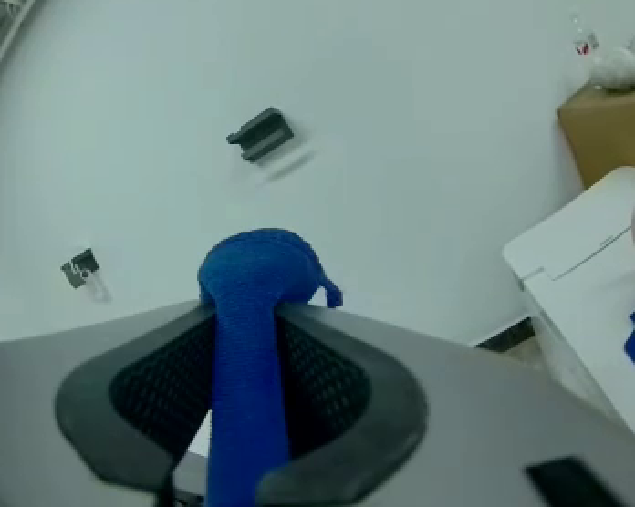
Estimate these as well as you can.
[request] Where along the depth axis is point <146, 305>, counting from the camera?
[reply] about 1150 mm
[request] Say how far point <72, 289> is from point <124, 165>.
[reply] about 923 mm
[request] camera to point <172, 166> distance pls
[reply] about 875 mm
